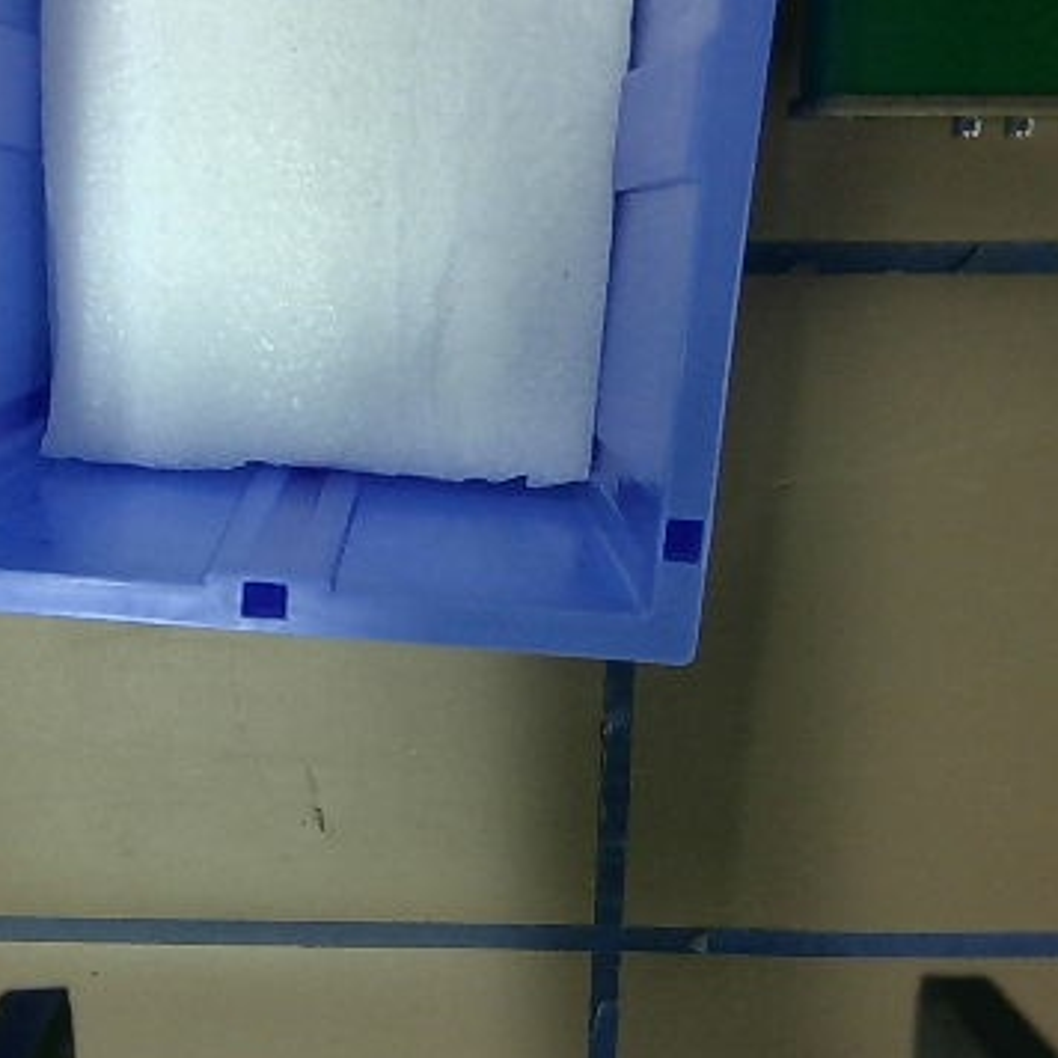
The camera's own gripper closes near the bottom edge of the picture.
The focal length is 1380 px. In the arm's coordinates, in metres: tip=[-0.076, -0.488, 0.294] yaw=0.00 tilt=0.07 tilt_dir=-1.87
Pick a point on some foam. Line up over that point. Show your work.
Foam: pixel (340, 22)
Going straight down, the gripper lands at: (449, 649)
Offset right in the image ≈ -0.026 m
Offset up in the image ≈ 0.155 m
Image right, in the arm's axes = (cos(yaw), sin(yaw)) = (cos(0.00), sin(0.00)) = (1.000, 0.000)
Image up, in the arm's axes = (-sin(yaw), cos(yaw)) = (0.000, 1.000)
Move = offset right × image right + offset up × image up = -0.026 × (1.000, 0.000) + 0.155 × (0.000, 1.000) = (-0.026, 0.155) m
New position = tip + move = (-0.076, -0.488) + (-0.026, 0.155) = (-0.102, -0.333) m
Distance to move = √((-0.026)² + 0.155²) = 0.157 m
Lined up before moving (within 0.02 m)? 0.157 ≥ 0.02, so no
